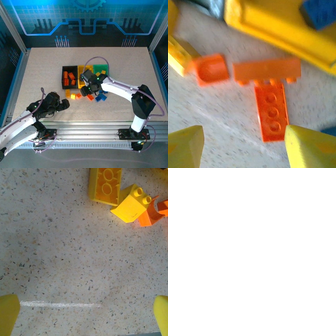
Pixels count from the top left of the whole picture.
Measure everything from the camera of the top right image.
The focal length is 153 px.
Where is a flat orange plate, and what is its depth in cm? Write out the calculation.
Pixel: (271, 111)
Opposite edges: (258, 114), (286, 110)
Size in pixels = √((286 - 258)² + (114 - 110)²) = 28 px
True size ≈ 3.1 cm
Distance from the camera = focal length · true size / size in pixels = 153 · 3.1 / 28 = 16.9 cm
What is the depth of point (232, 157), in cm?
19.2
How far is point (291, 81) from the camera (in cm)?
14.6
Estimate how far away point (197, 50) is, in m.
0.186
